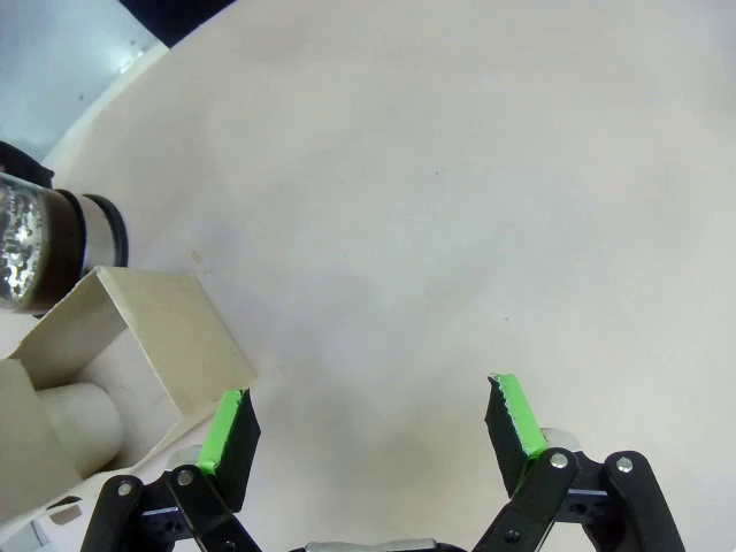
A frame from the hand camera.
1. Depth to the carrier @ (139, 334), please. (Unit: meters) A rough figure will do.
0.17 m
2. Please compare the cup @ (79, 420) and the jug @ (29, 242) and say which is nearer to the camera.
The jug
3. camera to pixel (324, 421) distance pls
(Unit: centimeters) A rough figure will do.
24 cm
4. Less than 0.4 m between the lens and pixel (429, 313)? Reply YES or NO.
YES
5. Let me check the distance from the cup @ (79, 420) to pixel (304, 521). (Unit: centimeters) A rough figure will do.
16 cm
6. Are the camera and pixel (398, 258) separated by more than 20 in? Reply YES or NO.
NO
